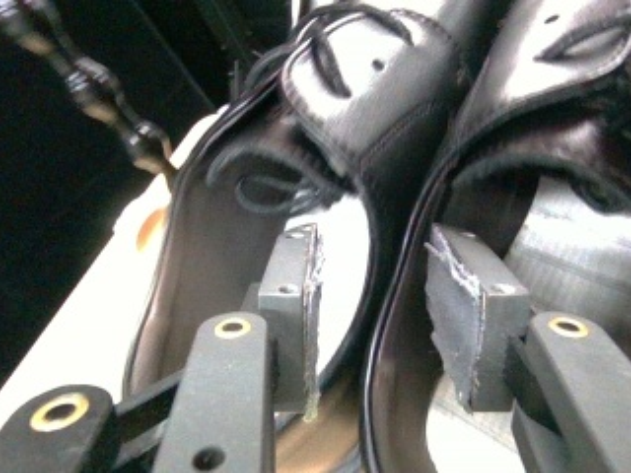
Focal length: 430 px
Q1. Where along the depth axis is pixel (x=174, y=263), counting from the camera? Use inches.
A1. About 6.7 in.

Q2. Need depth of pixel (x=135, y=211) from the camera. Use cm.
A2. About 52.0 cm.

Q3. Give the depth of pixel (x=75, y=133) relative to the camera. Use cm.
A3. About 110.8 cm.

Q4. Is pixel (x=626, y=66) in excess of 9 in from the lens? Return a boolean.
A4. False

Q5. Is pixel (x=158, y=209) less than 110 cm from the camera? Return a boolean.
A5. True

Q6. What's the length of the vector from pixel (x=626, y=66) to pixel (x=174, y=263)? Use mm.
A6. About 157 mm.

